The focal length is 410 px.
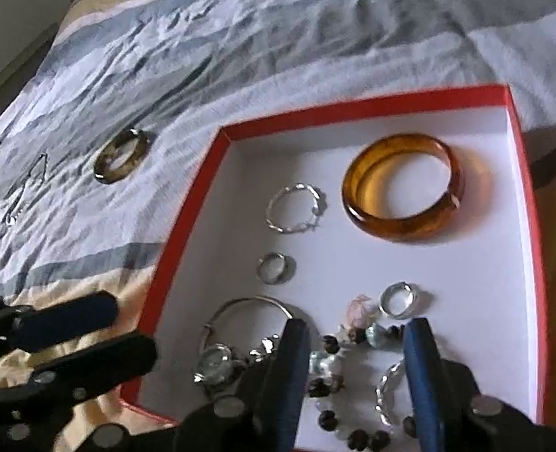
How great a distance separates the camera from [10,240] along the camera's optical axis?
44.9 cm

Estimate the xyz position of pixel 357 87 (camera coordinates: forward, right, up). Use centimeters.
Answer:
(32.3, 6.4, 11.6)

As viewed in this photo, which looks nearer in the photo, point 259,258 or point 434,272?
point 434,272

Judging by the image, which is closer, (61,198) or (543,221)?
(543,221)

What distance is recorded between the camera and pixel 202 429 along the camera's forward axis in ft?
0.244

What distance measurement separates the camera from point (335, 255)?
235 millimetres

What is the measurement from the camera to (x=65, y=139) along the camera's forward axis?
576mm

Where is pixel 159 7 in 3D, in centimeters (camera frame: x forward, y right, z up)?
(102.1, -36.8, 61.3)

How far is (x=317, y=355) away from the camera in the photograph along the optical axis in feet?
0.650

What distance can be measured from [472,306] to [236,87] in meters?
0.336

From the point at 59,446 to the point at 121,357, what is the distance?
16.0 centimetres

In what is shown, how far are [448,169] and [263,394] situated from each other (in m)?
0.196

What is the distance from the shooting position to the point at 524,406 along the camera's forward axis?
141 millimetres

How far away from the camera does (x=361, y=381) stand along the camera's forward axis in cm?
18.5

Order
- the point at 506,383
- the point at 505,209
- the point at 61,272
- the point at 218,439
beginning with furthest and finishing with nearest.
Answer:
the point at 61,272 → the point at 505,209 → the point at 506,383 → the point at 218,439

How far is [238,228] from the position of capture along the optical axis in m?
0.283

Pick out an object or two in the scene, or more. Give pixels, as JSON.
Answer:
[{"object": "amber bangle", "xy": [403, 195]}, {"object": "bead bracelet", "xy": [343, 374]}, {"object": "dark mottled bangle", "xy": [122, 156]}, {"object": "silver hoop", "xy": [297, 208]}, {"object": "small ring", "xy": [275, 268]}, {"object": "thin chain", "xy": [21, 187]}]

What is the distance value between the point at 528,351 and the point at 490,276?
1.77 inches
